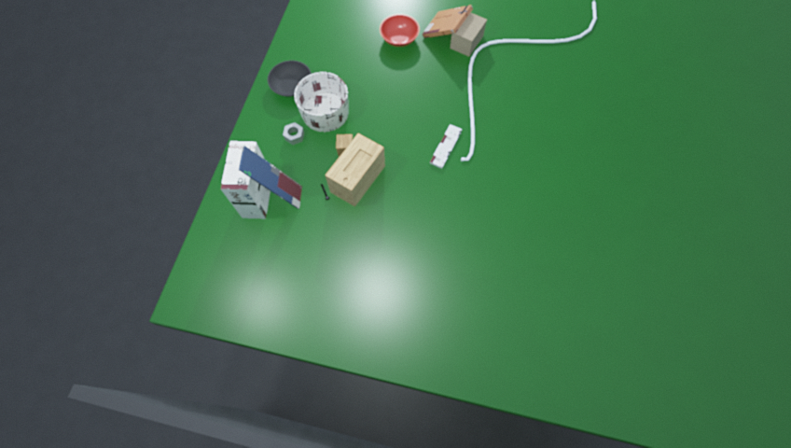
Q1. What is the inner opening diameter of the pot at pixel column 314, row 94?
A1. About 10.8 centimetres.

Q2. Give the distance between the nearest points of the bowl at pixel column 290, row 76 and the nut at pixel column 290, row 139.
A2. About 7.1 centimetres.

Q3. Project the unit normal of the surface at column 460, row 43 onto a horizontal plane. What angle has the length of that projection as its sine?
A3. About 90 deg.

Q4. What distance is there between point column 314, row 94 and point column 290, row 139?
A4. About 13.5 centimetres.

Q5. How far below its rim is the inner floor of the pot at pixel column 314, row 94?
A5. About 6.4 centimetres.

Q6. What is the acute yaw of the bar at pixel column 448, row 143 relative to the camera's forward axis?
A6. About 28 deg.

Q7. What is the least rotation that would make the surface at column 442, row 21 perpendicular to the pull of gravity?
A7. About 36 deg.

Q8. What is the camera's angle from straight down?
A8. About 23 deg.

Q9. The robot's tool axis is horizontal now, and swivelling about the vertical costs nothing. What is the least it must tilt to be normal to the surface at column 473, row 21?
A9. About 90 deg.

